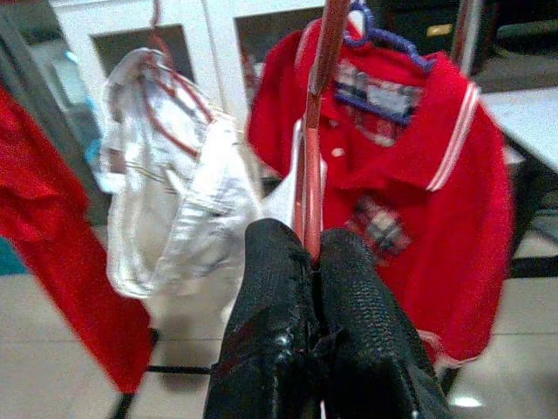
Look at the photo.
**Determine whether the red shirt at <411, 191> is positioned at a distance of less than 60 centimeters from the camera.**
Yes.

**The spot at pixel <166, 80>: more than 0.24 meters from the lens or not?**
Yes.

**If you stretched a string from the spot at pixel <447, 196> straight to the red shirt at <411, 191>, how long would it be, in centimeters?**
About 5 centimeters.

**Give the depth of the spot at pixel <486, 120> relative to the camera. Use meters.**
About 0.31 meters.

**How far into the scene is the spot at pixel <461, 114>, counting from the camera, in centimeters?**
About 32 centimeters.

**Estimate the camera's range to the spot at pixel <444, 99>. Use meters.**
About 0.33 meters.

